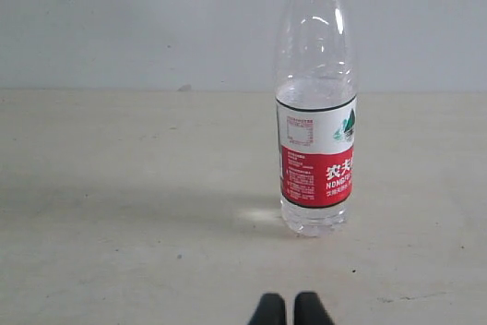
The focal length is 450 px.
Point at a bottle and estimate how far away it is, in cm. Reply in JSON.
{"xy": [314, 55], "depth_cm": 33.1}
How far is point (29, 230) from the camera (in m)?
0.43
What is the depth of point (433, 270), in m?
0.38
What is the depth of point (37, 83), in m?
0.72
